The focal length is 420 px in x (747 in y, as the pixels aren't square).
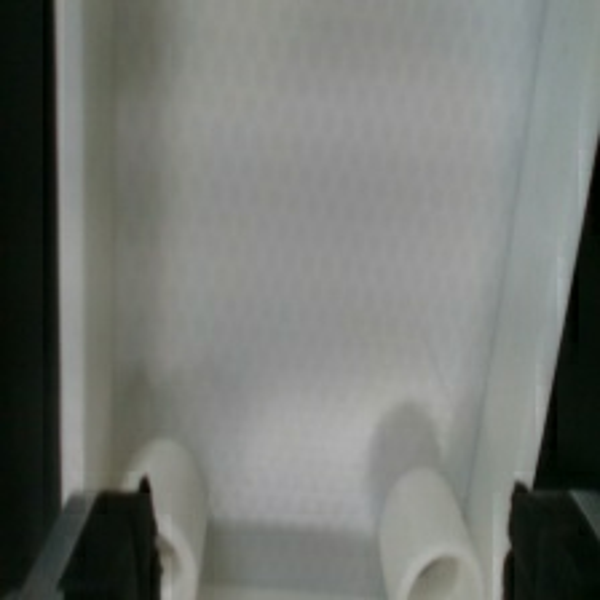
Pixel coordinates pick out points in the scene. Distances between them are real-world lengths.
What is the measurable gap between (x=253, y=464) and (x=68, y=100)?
94 mm

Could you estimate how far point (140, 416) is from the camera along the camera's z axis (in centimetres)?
15.7

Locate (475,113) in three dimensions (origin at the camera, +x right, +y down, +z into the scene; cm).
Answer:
(6.0, -3.6, 14.8)

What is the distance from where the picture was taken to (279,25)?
0.137m

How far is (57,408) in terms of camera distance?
154 mm

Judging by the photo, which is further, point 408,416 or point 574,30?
point 408,416

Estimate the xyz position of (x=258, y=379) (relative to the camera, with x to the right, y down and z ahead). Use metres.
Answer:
(-0.017, 0.018, 0.158)

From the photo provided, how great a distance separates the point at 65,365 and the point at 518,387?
0.484 feet

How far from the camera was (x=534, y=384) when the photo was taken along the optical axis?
144 mm

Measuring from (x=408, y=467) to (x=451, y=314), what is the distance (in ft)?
0.127

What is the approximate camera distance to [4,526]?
0.527ft

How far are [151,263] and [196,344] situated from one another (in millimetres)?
22

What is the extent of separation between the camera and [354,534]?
0.571 feet

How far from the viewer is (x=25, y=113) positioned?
136 millimetres

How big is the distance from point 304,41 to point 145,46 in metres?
0.050

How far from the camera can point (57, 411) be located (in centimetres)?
15.5

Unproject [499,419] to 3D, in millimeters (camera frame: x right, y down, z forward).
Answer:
(73, 26, 159)

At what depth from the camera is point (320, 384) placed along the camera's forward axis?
16.1 cm

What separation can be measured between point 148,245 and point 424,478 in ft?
0.372

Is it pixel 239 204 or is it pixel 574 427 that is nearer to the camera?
pixel 239 204
